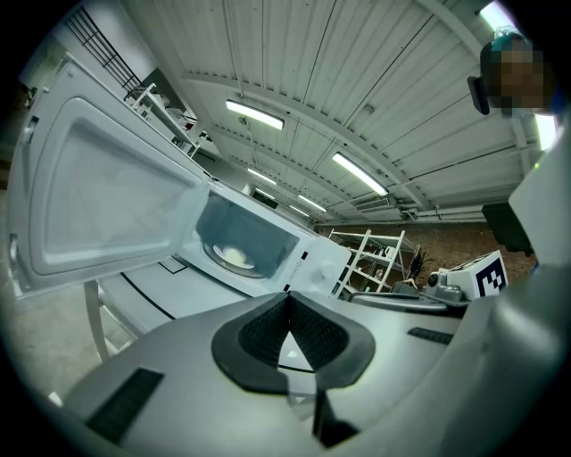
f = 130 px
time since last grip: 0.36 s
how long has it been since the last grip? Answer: 0.36 s
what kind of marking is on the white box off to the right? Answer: a dark square with a blocky white pattern
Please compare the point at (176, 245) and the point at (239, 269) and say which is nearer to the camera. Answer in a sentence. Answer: The closer one is the point at (176, 245).
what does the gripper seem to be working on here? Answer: using a white appliance with its door open
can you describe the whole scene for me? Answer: it's a wide fisheye view over a grey gripper with black jaws, facing a white appliance with its door swung open. behind it there's a white shelf unit and a brick wall, under a ribbed white ceiling with long bright lights. a person with a blurred face is at the top right.
